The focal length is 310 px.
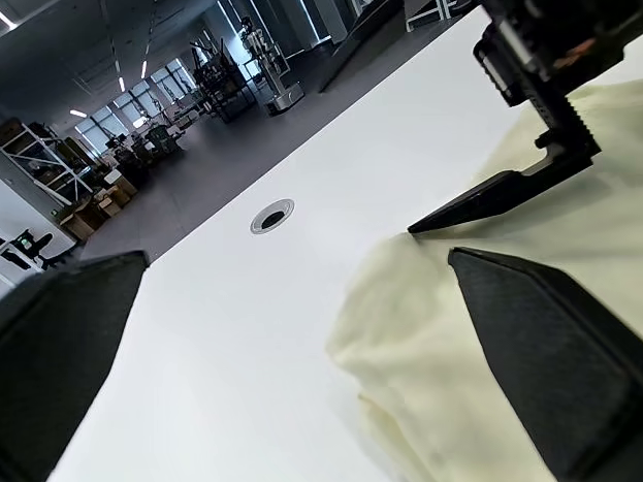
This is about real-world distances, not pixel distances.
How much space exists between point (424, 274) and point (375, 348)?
56 mm

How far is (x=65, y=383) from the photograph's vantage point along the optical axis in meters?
0.061

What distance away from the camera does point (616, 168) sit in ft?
0.606

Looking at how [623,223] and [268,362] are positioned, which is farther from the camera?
[268,362]

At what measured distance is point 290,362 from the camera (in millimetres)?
207

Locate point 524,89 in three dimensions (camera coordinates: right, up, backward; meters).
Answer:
(0.112, 0.083, -0.175)

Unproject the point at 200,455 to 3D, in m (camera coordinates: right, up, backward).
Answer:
(-0.074, -0.132, -0.188)

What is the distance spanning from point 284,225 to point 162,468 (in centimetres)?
26.4

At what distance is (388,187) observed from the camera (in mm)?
332

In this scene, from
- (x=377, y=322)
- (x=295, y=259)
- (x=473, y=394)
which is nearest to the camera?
(x=473, y=394)

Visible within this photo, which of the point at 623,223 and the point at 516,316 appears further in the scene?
the point at 623,223

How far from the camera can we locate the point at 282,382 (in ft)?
0.650

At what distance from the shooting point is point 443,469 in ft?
0.392

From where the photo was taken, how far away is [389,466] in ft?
0.428

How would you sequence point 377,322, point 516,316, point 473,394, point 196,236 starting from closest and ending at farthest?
point 516,316 < point 473,394 < point 377,322 < point 196,236

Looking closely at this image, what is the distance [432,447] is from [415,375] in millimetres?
32

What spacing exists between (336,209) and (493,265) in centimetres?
28.3

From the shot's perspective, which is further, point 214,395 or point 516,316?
point 214,395

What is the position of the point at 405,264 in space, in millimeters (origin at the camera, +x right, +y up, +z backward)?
(56, -16, -207)

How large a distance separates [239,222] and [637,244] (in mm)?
433

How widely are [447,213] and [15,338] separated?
0.682 feet

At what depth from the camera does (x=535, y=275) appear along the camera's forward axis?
0.207 feet

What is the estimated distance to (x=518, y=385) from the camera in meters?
0.068
